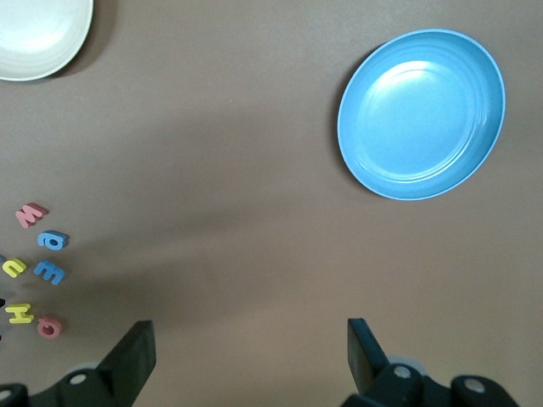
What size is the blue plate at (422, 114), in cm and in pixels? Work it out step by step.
Real size ≈ 19.4 cm
Opposite edges: (372, 53), (470, 175)
Apparent size = √((470 - 372)² + (175 - 53)²) = 156 px
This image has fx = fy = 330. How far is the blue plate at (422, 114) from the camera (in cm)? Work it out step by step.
Distance from the camera = focal length · real size / apparent size = 330 · 19.4 / 156 = 41.0 cm
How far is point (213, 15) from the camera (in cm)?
36.5
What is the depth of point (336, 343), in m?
0.528
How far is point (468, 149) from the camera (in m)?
0.411
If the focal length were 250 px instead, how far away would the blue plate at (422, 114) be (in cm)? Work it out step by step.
Distance from the camera = focal length · real size / apparent size = 250 · 19.4 / 156 = 31.1 cm
